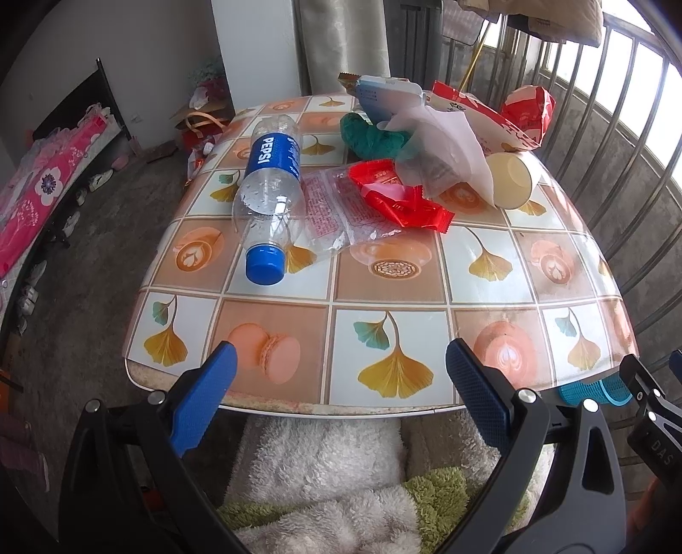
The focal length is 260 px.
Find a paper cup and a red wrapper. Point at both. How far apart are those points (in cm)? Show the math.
Paper cup: pixel (515, 171), depth: about 23.2 cm
Red wrapper: pixel (403, 204), depth: about 24.3 cm
Difference in the image plane: about 14.2 cm
Depth difference = 24.3 - 23.2 = 1.1 cm
Total distance = sqrt(difference in the image plane^2 + depth difference^2) = sqrt(14.2^2 + 1.1^2) = 14.2 cm
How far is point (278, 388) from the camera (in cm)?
17.4
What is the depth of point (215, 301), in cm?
21.3
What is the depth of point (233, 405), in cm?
16.7
